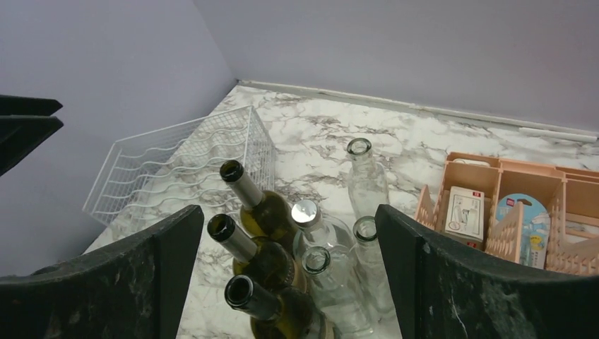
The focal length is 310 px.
the spot at [40, 267] z-depth (centimeters): 73.8
measured depth of the spot at [426, 59] (centimeters): 64.2
deeper of the spot at [159, 88] and the spot at [193, 229]: spot at [159, 88]
farther from camera (the spot at [390, 126] vs the spot at [46, 318]): spot at [390, 126]
Euclidean the spot at [46, 318]–the spot at [426, 59] (centimeters): 71.3
